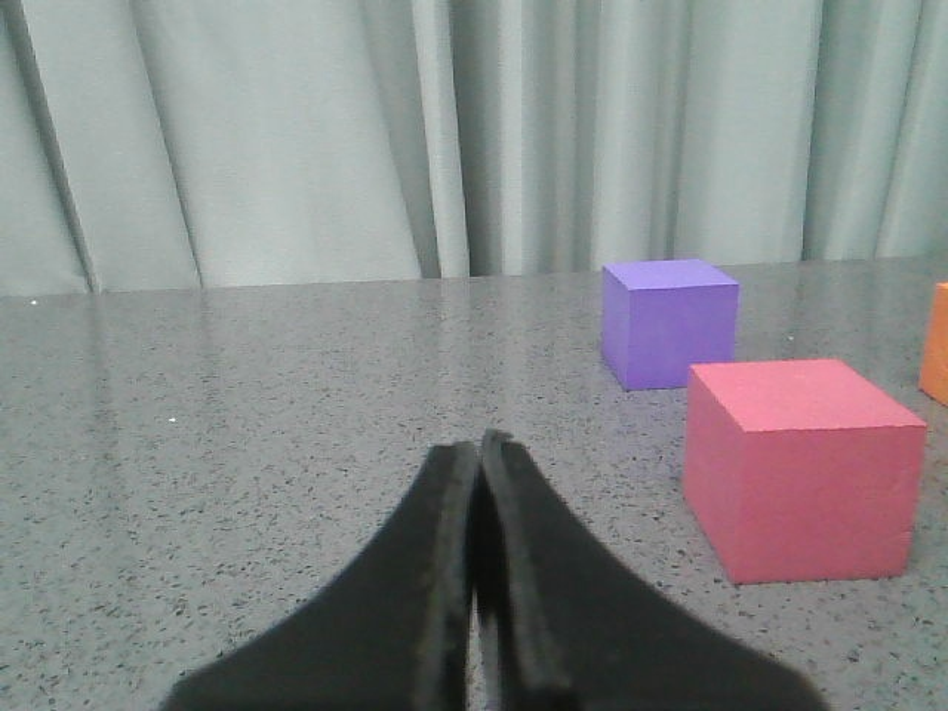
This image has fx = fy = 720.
With +z pointing forward from the camera, does the purple cube near (667, 320) have the greater z coordinate compared with the pinkish-red cube near (800, 467)?
yes
Which of the pinkish-red cube near (800, 467) or the purple cube near (667, 320) would a ball rolled straight from the camera at constant speed hit first, if aimed at each in turn?
the pinkish-red cube
